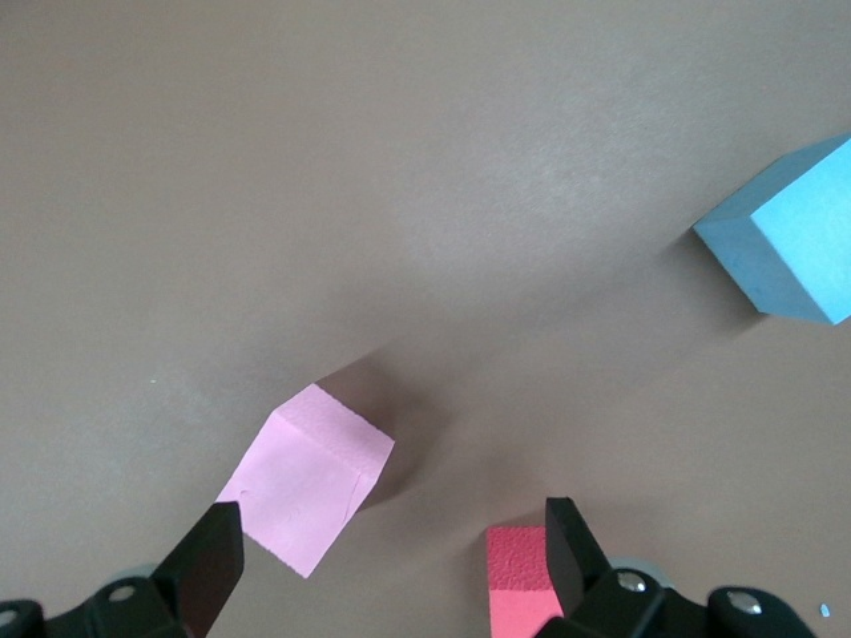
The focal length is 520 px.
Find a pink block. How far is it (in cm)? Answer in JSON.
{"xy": [309, 476], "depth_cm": 24.7}
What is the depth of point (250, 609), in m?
0.324
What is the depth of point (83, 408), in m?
0.318
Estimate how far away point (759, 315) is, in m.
0.274
